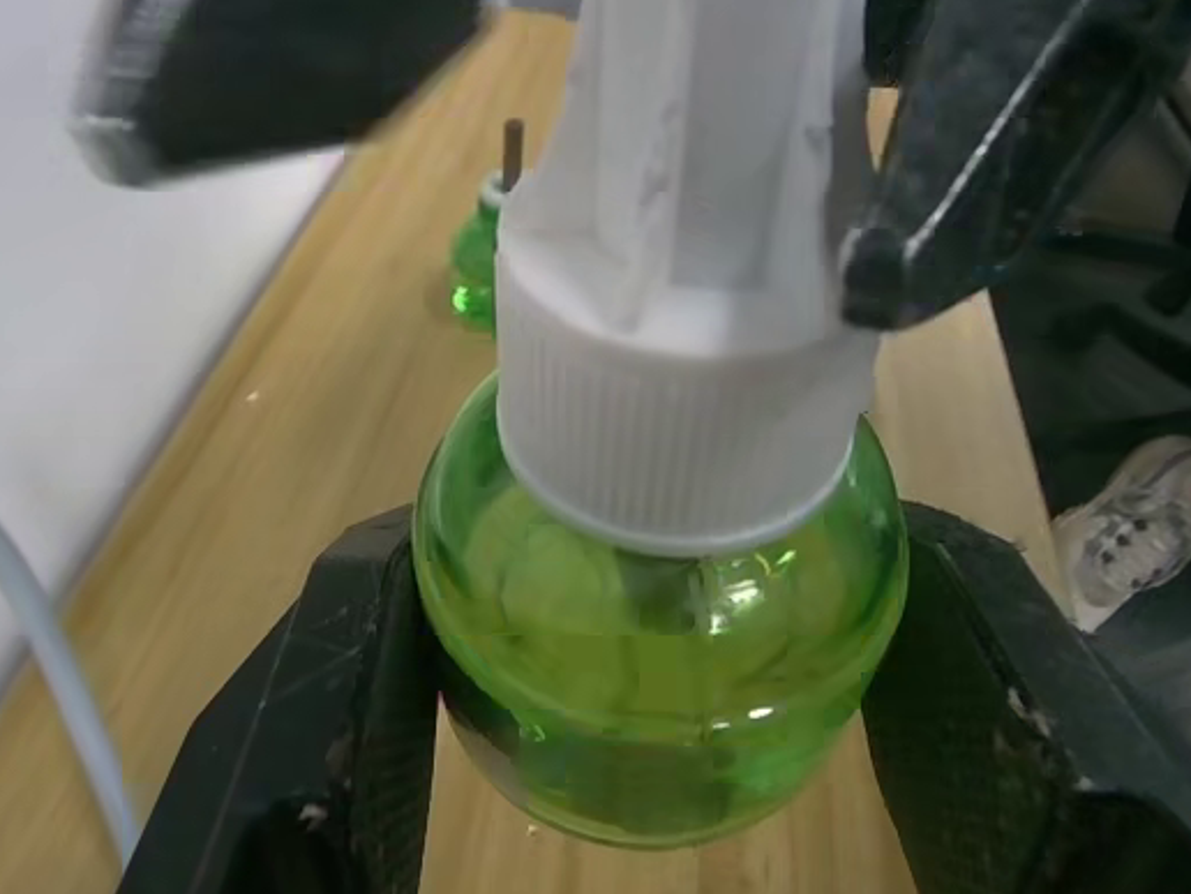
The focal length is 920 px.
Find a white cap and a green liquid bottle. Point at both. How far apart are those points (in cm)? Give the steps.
White cap: at (686, 243), depth ~ 5.2 cm
Green liquid bottle: at (658, 638), depth ~ 6.5 cm
Offset across the image ~ 2.5 cm
Depth offset = 6.5 - 5.2 = 1.3 cm
Total distance = sqrt(offset across the image**2 + depth offset**2) = sqrt(2.5**2 + 1.3**2) = 2.8 cm
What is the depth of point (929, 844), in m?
0.073
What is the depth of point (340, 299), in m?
0.390
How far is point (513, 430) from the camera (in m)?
0.064
